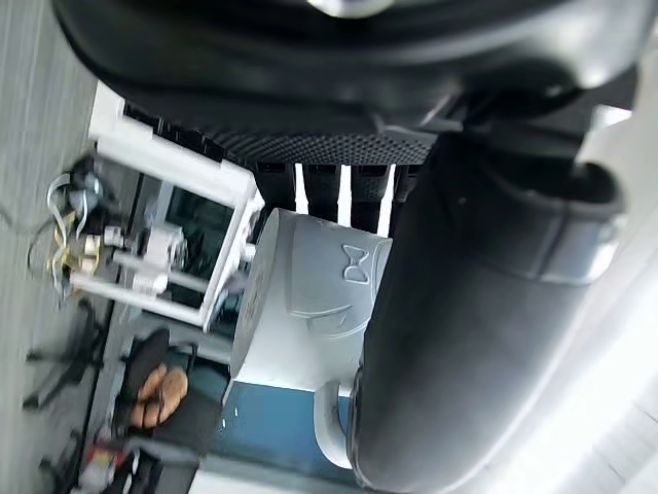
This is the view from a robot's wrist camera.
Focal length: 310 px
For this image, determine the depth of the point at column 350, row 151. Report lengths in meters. 0.087 meters
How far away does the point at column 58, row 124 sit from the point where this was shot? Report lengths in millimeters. 1114 millimeters
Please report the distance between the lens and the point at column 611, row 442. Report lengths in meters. 1.567 meters
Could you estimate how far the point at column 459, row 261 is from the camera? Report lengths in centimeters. 4.8 centimeters
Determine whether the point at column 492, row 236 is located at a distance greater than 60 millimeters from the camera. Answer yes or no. no
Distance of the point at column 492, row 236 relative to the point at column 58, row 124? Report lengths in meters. 1.603 meters
